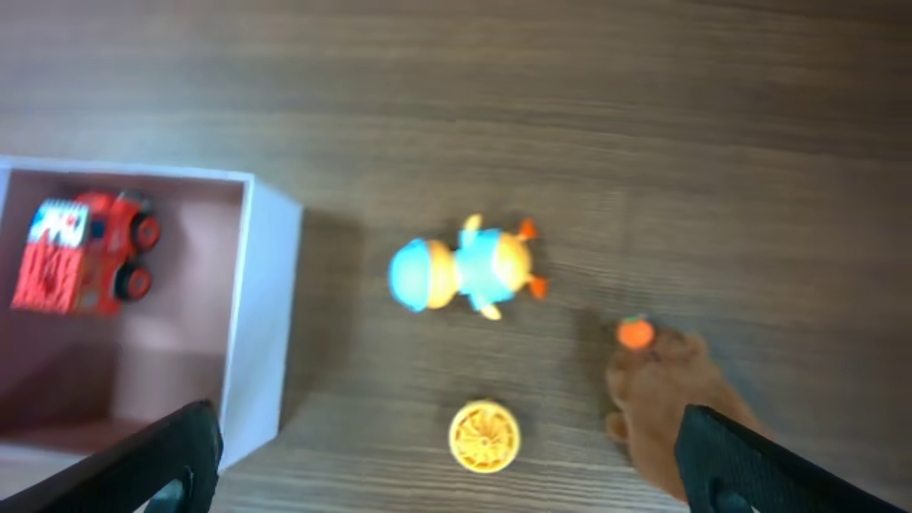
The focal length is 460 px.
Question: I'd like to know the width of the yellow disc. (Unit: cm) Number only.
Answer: 5

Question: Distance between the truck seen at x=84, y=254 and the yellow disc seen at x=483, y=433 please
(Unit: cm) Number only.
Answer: 32

